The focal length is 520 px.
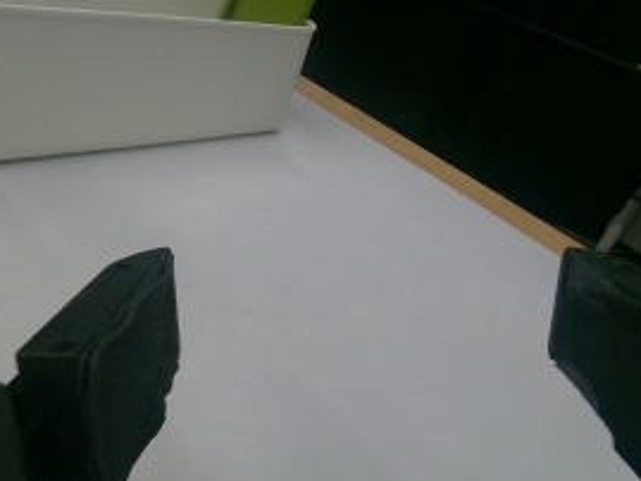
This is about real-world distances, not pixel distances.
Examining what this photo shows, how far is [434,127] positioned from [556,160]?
421mm

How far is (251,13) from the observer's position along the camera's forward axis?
0.443 metres

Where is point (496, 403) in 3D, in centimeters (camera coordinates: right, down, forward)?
(9.0, 8.3, 26.3)

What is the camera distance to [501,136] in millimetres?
1628

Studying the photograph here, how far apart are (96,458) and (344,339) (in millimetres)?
210

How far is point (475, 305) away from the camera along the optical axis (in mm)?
329

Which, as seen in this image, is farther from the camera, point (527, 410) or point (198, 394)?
point (527, 410)

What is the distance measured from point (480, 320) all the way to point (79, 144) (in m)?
0.277

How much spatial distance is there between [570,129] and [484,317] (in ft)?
5.001

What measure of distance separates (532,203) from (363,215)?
1.550 metres

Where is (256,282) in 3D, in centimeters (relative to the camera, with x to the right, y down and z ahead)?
(-3.6, 2.3, 28.7)

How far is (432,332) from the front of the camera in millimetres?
295

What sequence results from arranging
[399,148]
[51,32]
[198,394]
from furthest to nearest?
1. [399,148]
2. [51,32]
3. [198,394]

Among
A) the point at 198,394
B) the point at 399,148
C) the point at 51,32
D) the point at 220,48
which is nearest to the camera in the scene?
the point at 198,394

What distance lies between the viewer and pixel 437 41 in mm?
1502

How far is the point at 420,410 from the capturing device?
24.5 centimetres

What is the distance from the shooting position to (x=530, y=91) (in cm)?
159.5

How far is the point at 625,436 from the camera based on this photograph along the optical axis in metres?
0.077

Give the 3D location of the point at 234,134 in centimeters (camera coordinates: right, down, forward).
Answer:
(-7.0, -8.7, 42.4)

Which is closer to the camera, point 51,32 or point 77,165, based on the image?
point 51,32

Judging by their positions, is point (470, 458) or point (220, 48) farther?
point (220, 48)

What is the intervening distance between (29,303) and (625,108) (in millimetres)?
1711

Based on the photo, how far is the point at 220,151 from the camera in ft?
1.317
